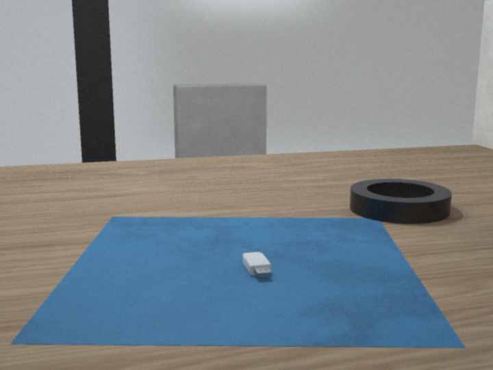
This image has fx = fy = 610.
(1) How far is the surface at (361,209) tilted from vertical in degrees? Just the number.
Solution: 0
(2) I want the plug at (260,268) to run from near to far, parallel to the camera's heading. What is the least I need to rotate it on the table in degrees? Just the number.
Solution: 14
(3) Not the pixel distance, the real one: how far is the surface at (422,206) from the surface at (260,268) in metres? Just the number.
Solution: 0.231
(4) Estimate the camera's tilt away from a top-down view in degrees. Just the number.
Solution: 76
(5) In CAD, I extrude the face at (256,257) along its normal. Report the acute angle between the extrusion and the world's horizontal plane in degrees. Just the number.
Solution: 90
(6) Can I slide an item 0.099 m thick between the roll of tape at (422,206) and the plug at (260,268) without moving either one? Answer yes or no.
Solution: yes
